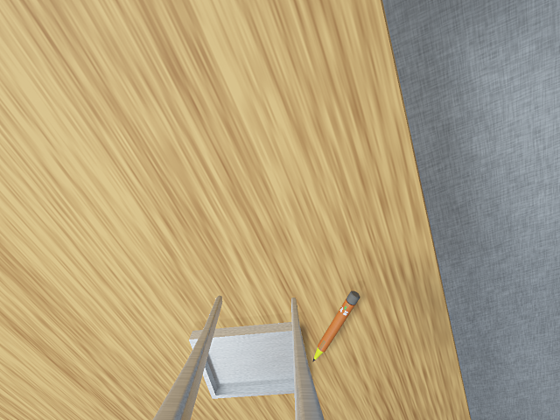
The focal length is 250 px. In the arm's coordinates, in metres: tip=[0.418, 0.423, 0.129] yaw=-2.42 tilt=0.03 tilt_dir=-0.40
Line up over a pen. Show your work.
Pen: pixel (337, 323)
Where the gripper would land: (271, 206)
Error right in the picture: about 0.073 m
Error up in the picture: about -0.129 m
Picture right, in the arm's axes = (cos(yaw), sin(yaw)) = (cos(-2.42), sin(-2.42)) = (-0.751, -0.661)
Picture up, in the arm's axes = (-sin(yaw), cos(yaw)) = (0.661, -0.751)
Move = error right * picture right + error up * picture up = 0.073 * (-0.751, -0.661) + (-0.129) * (0.661, -0.751) = (-0.140, 0.049) m
Target = tip + move = (0.418, 0.423) + (-0.140, 0.049) = (0.278, 0.472) m
Distance to move = sqrt((-0.140)^2 + 0.049^2) = 0.148 m
Already lined up (within 0.02 m)? 0.148 >= 0.02, so no
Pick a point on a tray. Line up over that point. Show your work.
Tray: pixel (249, 360)
Where the gripper would land: (271, 206)
Error right in the picture: about -0.025 m
Error up in the picture: about -0.204 m
Picture right, in the arm's axes = (cos(yaw), sin(yaw)) = (cos(-2.42), sin(-2.42)) = (-0.751, -0.661)
Picture up, in the arm's axes = (-sin(yaw), cos(yaw)) = (0.661, -0.751)
Move = error right * picture right + error up * picture up = -0.025 * (-0.751, -0.661) + (-0.204) * (0.661, -0.751) = (-0.116, 0.170) m
Target = tip + move = (0.418, 0.423) + (-0.116, 0.170) = (0.302, 0.593) m
Distance to move = sqrt((-0.116)^2 + 0.170^2) = 0.206 m
Already lined up (within 0.02 m)? 0.206 >= 0.02, so no
